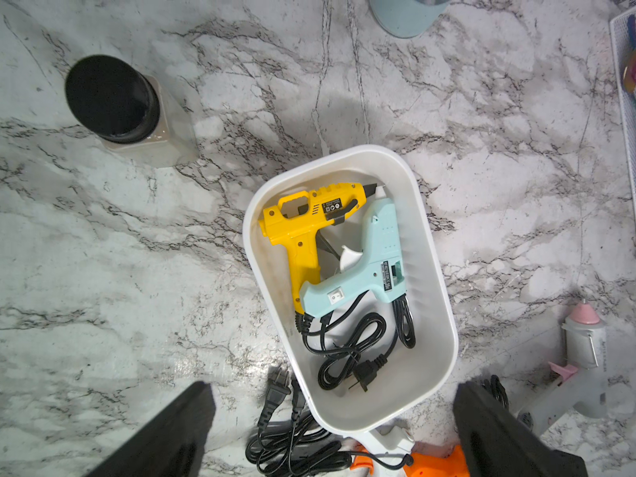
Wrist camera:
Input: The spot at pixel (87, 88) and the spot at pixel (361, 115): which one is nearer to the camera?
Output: The spot at pixel (87, 88)
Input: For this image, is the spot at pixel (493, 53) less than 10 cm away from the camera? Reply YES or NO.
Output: NO
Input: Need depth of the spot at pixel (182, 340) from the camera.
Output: 27.9 cm
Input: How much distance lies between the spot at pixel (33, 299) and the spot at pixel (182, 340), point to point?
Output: 12.9 cm
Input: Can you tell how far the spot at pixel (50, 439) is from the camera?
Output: 26.6 cm
